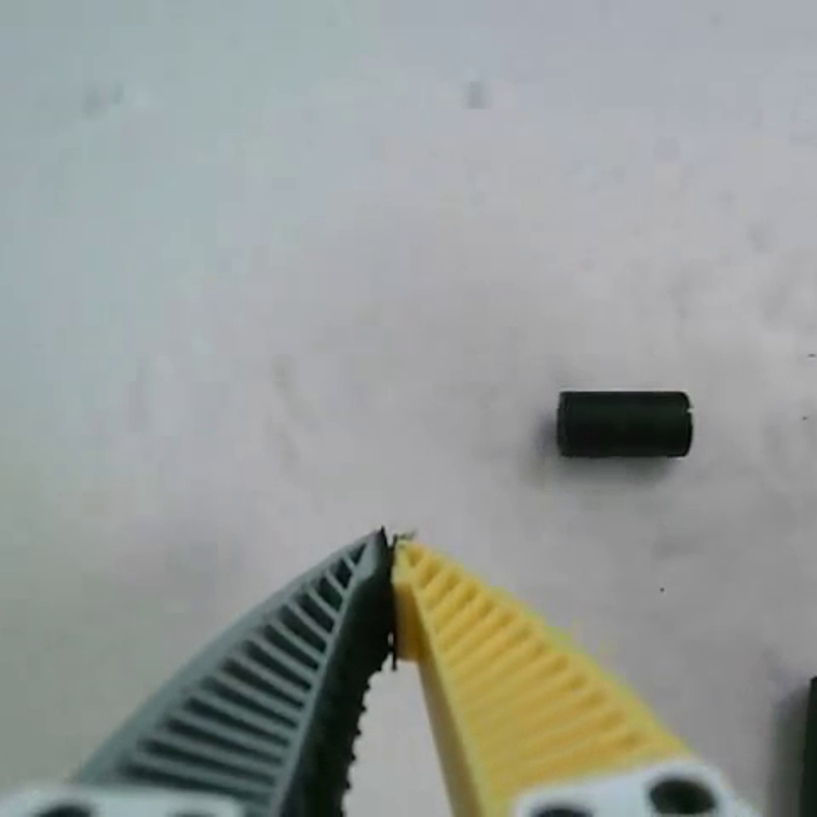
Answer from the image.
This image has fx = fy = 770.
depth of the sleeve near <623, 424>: 216 mm
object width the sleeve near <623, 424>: 19 mm
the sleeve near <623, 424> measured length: 39 mm
